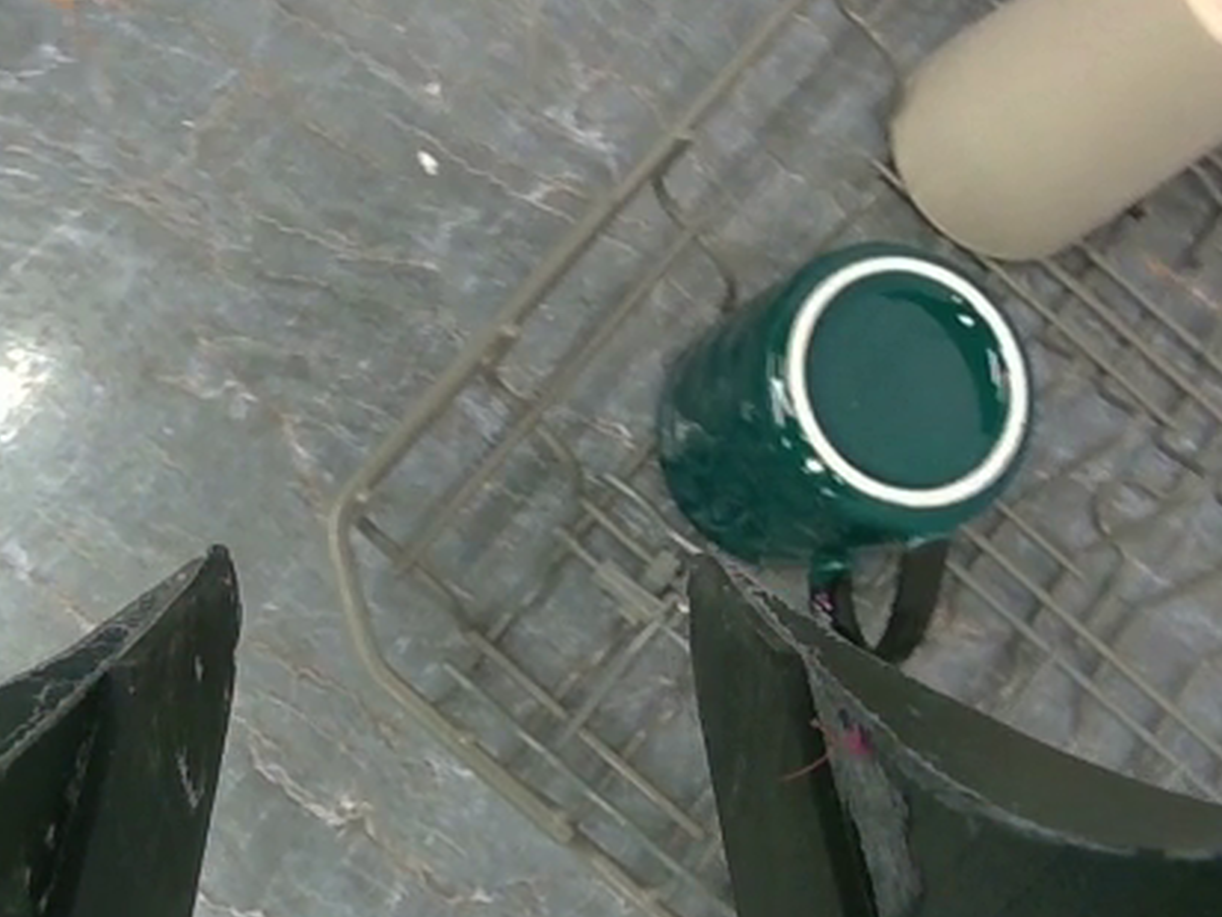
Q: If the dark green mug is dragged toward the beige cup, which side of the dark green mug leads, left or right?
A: Right
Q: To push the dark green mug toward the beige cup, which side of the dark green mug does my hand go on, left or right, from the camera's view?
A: Left
